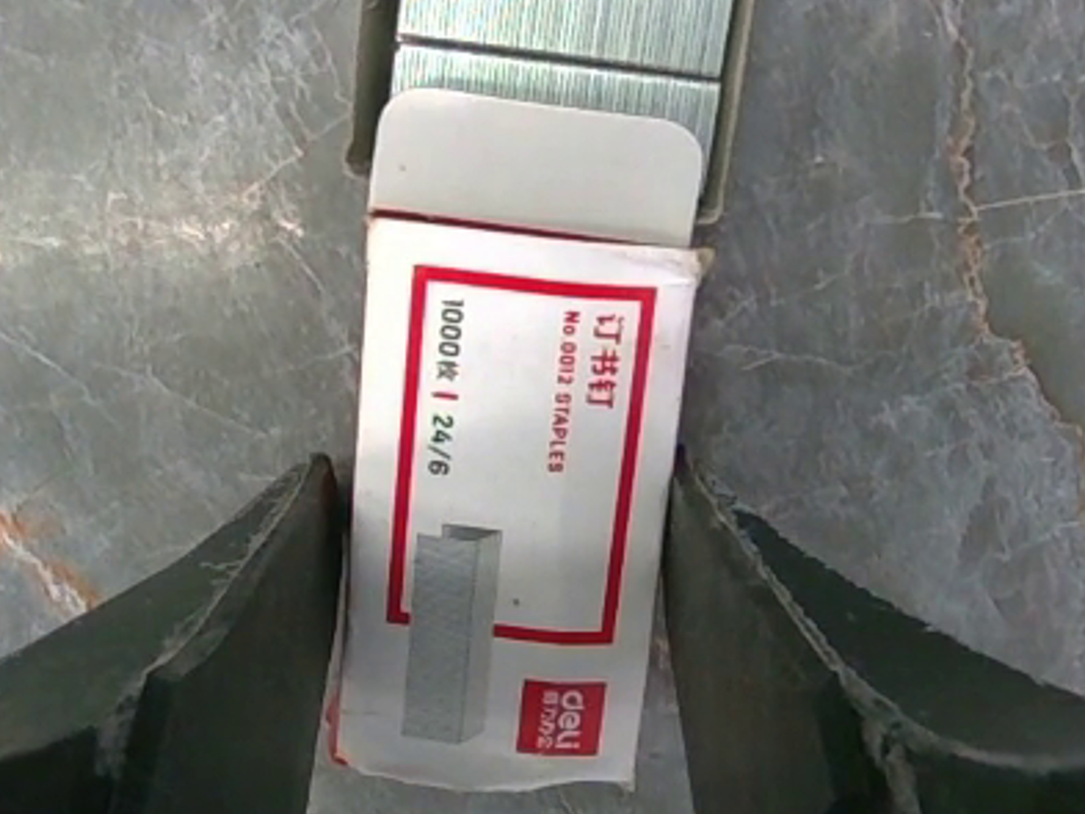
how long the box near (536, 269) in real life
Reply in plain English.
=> Best guess, 80 mm.
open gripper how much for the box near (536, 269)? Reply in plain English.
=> Probably around 35 mm.
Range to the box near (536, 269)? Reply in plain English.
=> It's roughly 129 mm from the lens.
